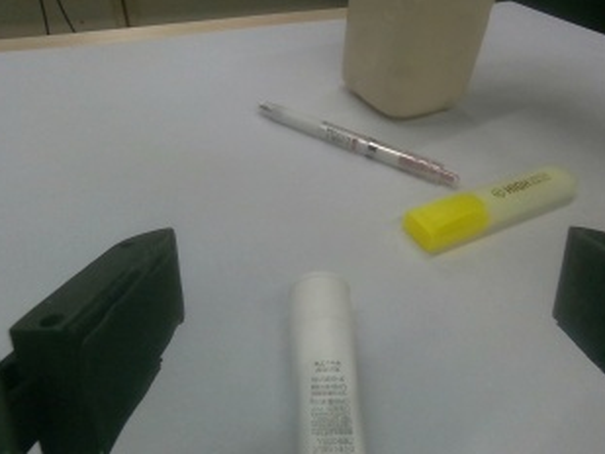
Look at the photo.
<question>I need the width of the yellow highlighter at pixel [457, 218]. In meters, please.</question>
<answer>0.022</answer>
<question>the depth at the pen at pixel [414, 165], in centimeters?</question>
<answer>26.3</answer>
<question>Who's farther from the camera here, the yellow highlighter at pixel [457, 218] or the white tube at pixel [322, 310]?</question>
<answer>yellow highlighter</answer>
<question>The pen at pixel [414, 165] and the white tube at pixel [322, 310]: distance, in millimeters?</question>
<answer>139</answer>
